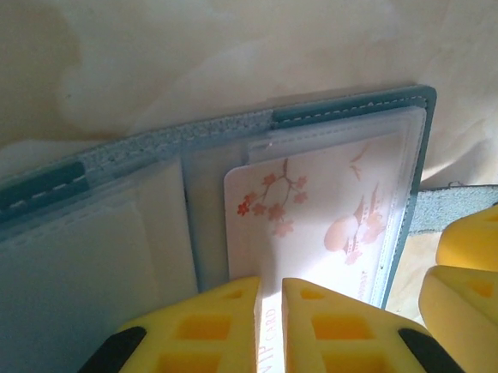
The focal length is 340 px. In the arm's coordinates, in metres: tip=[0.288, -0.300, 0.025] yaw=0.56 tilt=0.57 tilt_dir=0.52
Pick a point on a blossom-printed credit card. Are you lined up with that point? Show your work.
Blossom-printed credit card: at (317, 210)
Where the gripper would land: (266, 287)
Error right in the picture ≈ 0.016 m
Error up in the picture ≈ 0.020 m
Picture right, in the arm's axes = (cos(yaw), sin(yaw)) = (cos(0.56), sin(0.56)) = (0.847, 0.531)
Picture up, in the arm's axes = (-sin(yaw), cos(yaw)) = (-0.531, 0.847)
Move = error right · picture right + error up · picture up = 0.016 · (0.847, 0.531) + 0.020 · (-0.531, 0.847) = (0.003, 0.025) m
New position = tip + move = (0.288, -0.300) + (0.003, 0.025) = (0.291, -0.275) m
Length of the move = √(0.003² + 0.025²) = 0.025 m
Lined up (within 0.02 m)? 0.025 ≥ 0.02, so no
